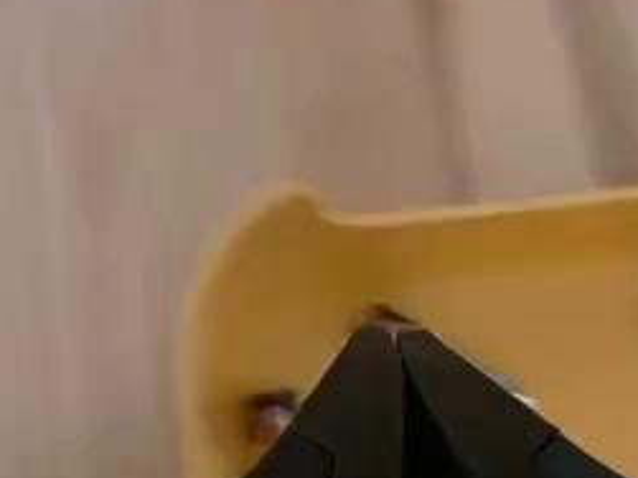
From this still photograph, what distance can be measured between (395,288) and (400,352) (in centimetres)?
14.1

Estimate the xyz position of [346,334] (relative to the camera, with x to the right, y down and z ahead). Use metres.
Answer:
(0.008, 0.027, 0.236)

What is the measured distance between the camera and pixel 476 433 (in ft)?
0.251

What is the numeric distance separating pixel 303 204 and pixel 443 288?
0.246 ft

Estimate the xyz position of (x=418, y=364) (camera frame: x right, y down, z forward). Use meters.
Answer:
(0.011, 0.014, 0.095)

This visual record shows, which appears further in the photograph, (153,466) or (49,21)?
(49,21)

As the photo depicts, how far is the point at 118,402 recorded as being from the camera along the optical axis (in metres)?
0.221

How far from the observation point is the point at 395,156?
0.250 m

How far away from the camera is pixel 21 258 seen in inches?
8.86

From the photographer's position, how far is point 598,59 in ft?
0.887

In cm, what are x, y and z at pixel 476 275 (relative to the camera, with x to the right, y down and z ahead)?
(4.7, 1.1, 24.5)

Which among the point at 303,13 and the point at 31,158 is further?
the point at 303,13

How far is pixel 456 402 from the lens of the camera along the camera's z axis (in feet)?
0.274

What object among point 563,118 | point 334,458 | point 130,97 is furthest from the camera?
point 563,118

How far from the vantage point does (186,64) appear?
9.66 inches

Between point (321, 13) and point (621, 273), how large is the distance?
4.84 inches

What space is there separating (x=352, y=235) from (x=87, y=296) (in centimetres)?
7.6

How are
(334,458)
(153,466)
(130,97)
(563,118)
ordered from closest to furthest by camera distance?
(334,458) → (153,466) → (130,97) → (563,118)

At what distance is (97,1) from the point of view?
24.5 cm

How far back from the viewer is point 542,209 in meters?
0.213

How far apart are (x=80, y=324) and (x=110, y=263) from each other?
0.018m

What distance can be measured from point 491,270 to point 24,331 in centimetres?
13.3
